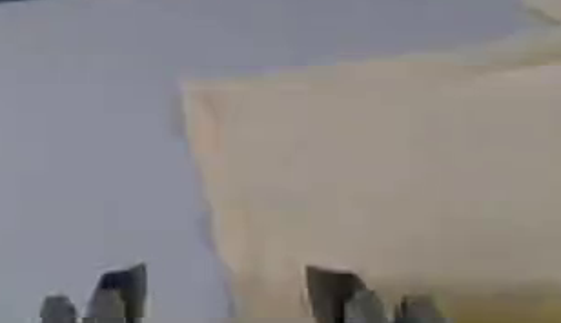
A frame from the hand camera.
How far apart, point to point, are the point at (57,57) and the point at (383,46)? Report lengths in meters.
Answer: 0.286
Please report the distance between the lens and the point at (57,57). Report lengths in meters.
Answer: 0.517
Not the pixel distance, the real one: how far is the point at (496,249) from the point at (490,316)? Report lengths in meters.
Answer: 0.044
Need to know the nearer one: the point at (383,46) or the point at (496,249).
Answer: point at (496,249)
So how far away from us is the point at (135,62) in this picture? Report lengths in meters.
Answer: 0.504
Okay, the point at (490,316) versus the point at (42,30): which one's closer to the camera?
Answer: point at (490,316)
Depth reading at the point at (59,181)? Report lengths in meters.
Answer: 0.376
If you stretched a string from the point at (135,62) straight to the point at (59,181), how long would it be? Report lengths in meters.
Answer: 0.162
